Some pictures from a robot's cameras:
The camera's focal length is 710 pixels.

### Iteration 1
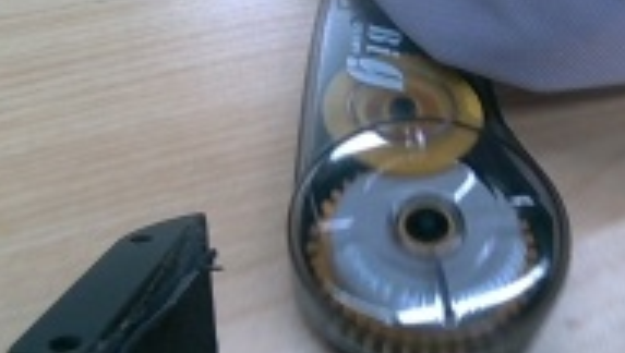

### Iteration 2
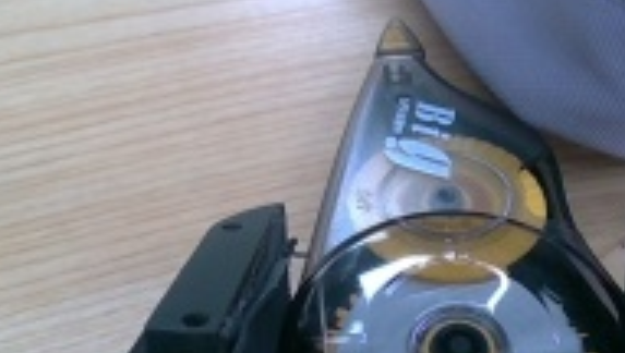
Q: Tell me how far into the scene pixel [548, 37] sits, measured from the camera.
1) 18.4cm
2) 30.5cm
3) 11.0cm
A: 3
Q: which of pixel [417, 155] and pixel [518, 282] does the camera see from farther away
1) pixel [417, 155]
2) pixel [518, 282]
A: 1
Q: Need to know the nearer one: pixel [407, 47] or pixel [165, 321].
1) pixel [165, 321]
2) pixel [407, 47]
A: 1
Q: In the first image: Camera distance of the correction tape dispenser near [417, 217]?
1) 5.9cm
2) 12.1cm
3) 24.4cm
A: 2
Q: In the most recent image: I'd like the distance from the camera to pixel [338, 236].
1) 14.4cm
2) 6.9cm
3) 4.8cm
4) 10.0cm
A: 4
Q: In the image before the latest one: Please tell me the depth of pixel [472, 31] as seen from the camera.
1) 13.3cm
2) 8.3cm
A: 1
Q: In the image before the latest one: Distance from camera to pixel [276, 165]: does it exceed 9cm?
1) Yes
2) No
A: 1
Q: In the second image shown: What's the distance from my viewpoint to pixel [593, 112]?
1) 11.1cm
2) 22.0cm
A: 1
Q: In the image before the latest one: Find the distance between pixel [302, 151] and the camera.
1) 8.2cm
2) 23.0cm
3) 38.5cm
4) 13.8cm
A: 4
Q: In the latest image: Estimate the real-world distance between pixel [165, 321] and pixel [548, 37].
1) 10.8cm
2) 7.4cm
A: 2
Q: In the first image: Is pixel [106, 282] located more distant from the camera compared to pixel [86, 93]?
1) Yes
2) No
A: 2
